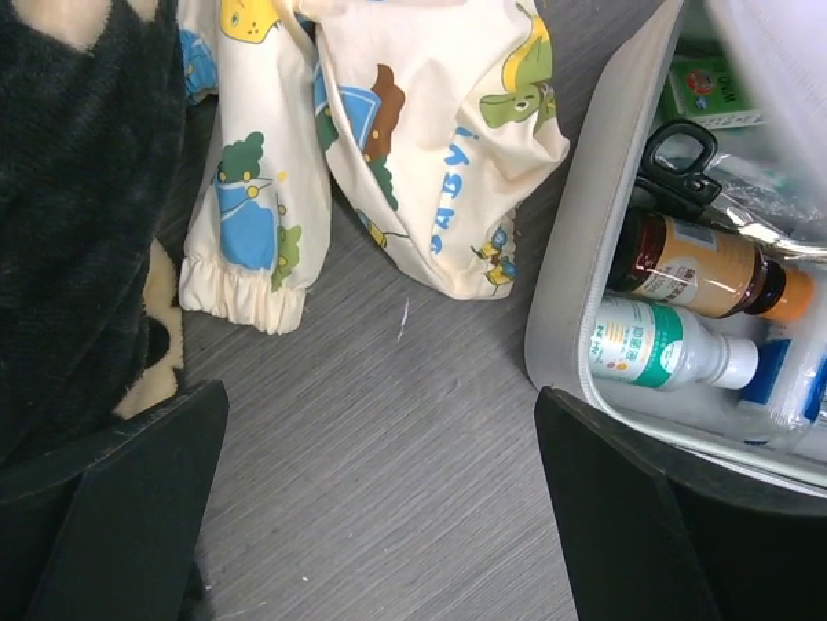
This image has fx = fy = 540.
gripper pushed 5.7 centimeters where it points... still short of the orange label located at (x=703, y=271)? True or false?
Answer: True
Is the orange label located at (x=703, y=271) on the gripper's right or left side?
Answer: Right
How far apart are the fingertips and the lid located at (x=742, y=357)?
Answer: 22.4 centimeters
